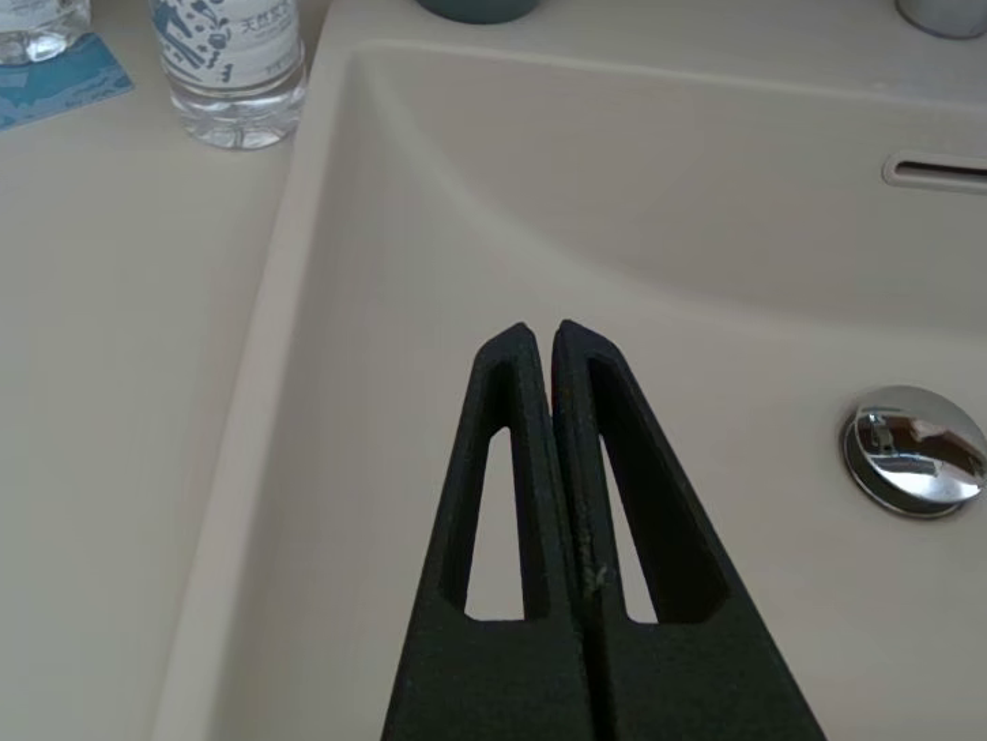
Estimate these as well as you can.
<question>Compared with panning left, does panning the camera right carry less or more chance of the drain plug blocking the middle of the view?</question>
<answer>more</answer>
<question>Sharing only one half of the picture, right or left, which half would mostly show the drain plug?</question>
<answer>right</answer>
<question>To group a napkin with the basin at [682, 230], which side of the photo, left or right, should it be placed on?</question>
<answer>right</answer>
